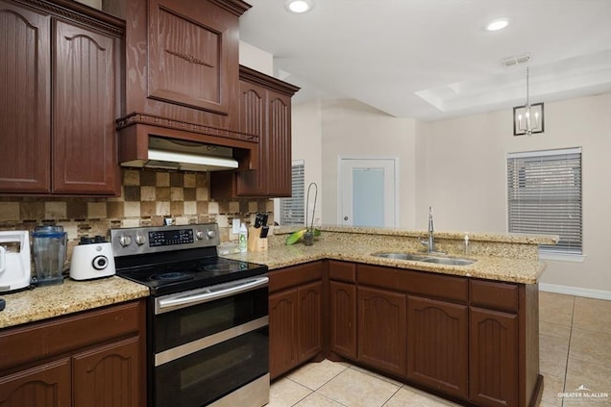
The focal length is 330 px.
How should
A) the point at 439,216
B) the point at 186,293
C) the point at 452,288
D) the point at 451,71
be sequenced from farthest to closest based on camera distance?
the point at 439,216, the point at 451,71, the point at 452,288, the point at 186,293

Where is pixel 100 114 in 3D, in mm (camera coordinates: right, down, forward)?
(-1098, -479, 1753)

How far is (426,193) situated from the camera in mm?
5617

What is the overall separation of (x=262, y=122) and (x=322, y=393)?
2.01 m

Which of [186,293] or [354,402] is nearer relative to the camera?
[186,293]

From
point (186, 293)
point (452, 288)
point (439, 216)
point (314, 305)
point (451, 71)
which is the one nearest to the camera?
point (186, 293)

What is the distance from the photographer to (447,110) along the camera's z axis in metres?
4.95

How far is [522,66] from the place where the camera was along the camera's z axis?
3.44 metres

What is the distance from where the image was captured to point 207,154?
7.16ft

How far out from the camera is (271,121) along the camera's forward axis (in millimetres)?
2681

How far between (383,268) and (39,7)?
7.84 feet

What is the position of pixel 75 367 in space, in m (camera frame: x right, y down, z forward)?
(-0.93, 0.66, 1.33)

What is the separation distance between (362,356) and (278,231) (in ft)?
4.12

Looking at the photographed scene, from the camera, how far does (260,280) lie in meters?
1.98

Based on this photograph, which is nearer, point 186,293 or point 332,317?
point 186,293

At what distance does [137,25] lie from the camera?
1826 millimetres

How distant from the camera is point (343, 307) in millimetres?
2511

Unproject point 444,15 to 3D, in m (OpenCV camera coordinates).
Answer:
(1.04, -1.40, 2.44)

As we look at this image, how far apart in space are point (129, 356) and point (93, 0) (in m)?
2.09

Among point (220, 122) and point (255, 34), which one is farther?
point (255, 34)

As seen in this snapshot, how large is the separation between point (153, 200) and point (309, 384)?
5.47 ft

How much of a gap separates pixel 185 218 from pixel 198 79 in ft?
3.18

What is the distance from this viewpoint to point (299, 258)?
7.70 feet
